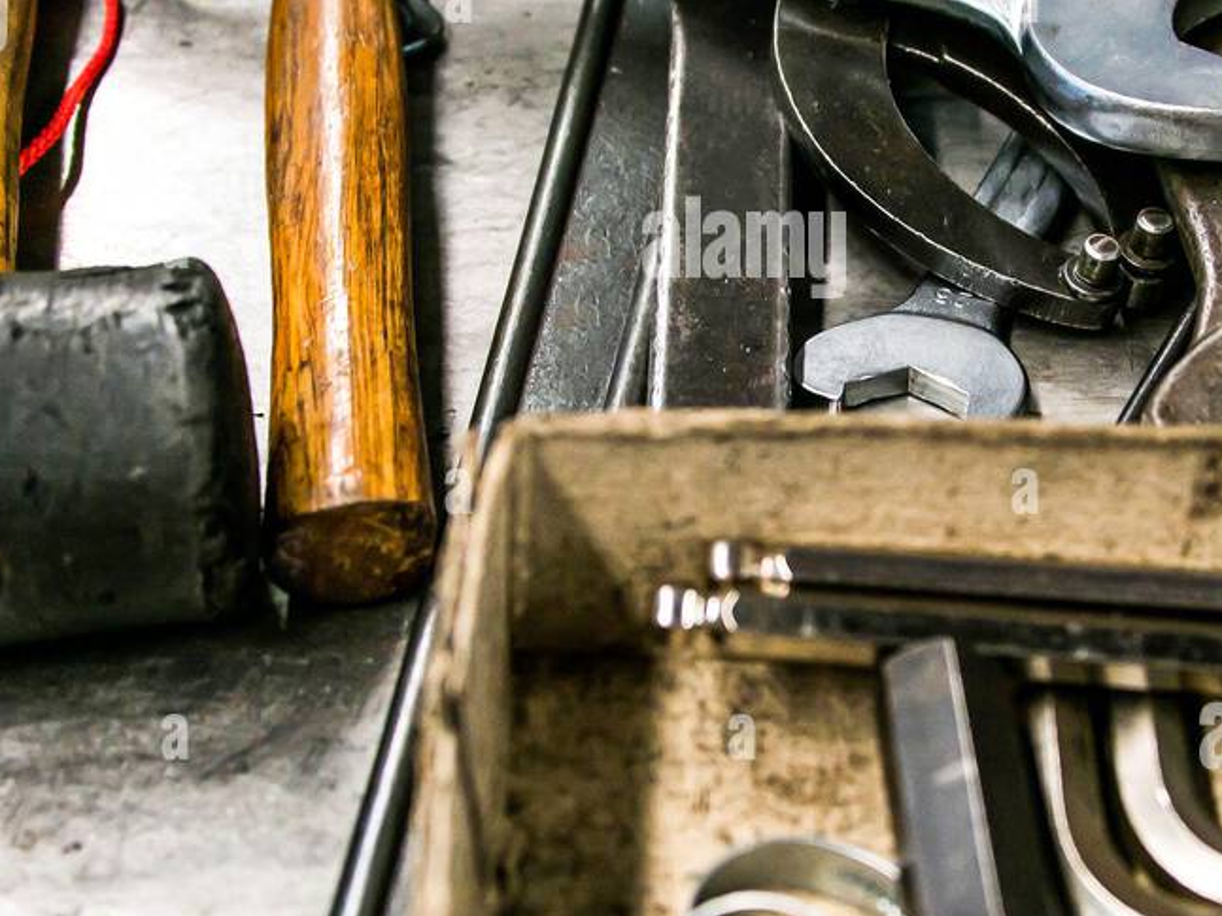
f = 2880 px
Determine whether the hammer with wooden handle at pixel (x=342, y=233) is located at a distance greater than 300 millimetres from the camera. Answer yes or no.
Yes.
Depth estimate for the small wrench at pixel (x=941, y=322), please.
568 millimetres.
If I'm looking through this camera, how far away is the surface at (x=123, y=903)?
491 millimetres.
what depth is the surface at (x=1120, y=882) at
478 millimetres.
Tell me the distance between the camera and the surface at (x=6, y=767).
506 millimetres.
